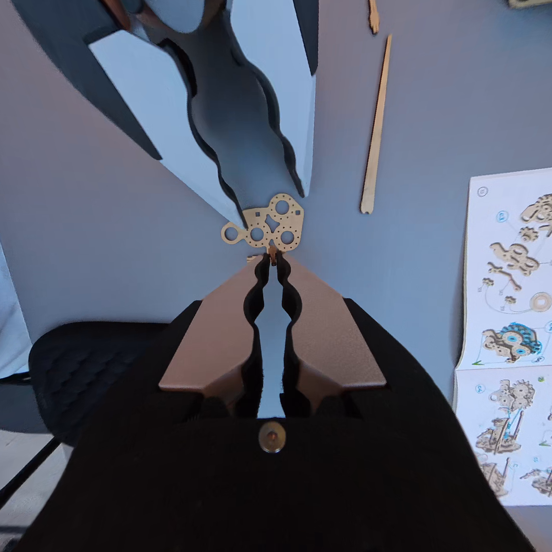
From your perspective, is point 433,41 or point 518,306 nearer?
point 433,41

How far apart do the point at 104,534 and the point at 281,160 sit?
181mm

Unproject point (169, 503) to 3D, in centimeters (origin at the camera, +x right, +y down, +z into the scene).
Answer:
(-1.9, 4.1, 4.1)

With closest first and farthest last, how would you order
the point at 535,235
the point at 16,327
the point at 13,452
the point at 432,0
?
the point at 432,0 < the point at 535,235 < the point at 16,327 < the point at 13,452

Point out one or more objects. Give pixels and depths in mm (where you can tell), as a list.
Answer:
- pin (272, 250)
- plate (268, 228): 175 mm

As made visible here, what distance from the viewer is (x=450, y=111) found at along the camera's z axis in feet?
0.498

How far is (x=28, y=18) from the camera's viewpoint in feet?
0.238

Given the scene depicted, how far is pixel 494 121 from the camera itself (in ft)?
0.499

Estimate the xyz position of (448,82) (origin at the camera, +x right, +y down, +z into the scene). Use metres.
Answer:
(0.110, -0.124, 0.148)

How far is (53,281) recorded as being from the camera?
19.7 cm

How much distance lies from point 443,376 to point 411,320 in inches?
2.39

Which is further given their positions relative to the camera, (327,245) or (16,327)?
(16,327)

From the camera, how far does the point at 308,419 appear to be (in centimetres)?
5.3

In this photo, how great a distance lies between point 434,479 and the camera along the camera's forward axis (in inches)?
1.74

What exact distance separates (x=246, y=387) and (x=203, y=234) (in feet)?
0.444

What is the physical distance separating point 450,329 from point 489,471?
155 mm

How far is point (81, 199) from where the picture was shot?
17.9cm

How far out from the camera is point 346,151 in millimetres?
161
